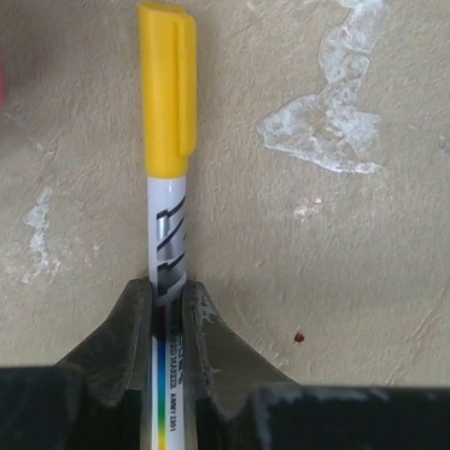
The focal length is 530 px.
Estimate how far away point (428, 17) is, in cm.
12.8
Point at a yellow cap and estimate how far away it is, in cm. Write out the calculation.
Location: (165, 23)
Opposite edges: (166, 4), (173, 177)
Size in the image = √((173 - 166)² + (177 - 4)²) = 173 px
Real size ≈ 4.0 cm
Depth = focal length × real size / size in the image = 530 × 4.0 / 173 = 12.3 cm
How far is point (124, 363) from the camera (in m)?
0.086
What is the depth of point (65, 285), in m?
0.152
